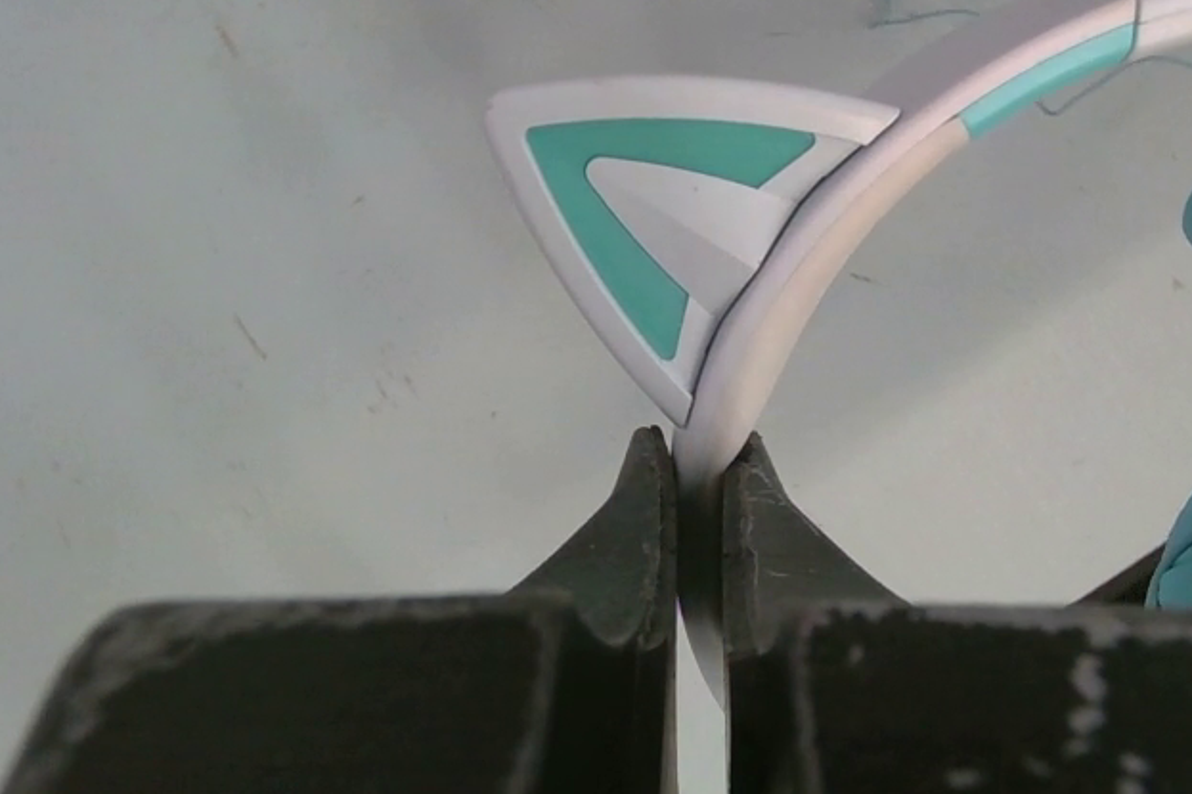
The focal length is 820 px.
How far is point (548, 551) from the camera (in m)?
0.378
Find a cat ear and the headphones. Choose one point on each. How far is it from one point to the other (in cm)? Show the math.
Cat ear: pixel (662, 165), depth: about 10.8 cm
Headphones: pixel (708, 188), depth: about 10.9 cm
Difference across the image: about 0.7 cm
Depth difference = 10.9 - 10.8 = 0.1 cm
Total distance = sqrt(difference across the image^2 + depth difference^2) = sqrt(0.7^2 + 0.1^2) = 0.7 cm
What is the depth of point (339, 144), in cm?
38.2
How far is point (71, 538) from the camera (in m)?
0.398
